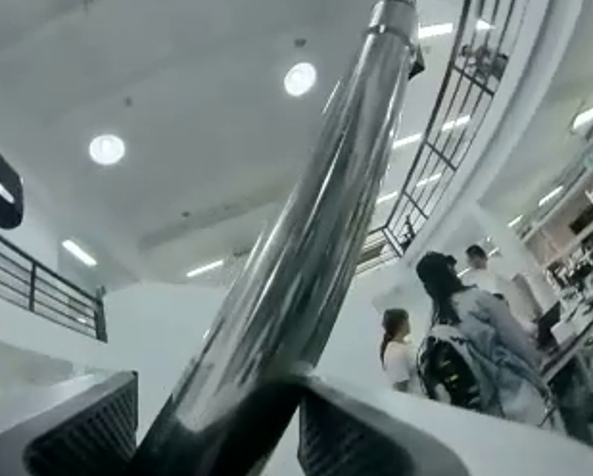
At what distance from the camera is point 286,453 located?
2920mm

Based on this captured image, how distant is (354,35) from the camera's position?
4683mm

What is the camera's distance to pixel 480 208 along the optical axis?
4087mm

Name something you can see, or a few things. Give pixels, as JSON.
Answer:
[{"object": "tube", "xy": [329, 202]}]

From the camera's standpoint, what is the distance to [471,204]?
13.757ft

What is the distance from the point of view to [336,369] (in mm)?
4098
